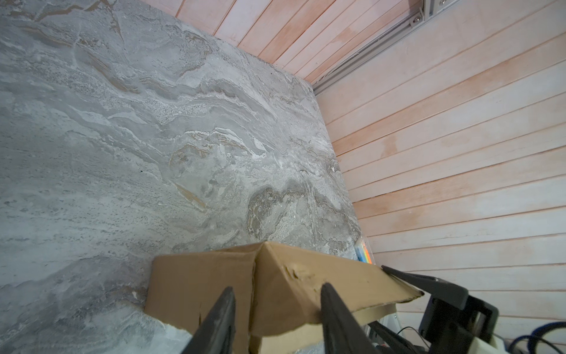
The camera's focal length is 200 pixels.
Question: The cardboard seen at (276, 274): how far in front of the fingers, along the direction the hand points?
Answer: 0.9 cm

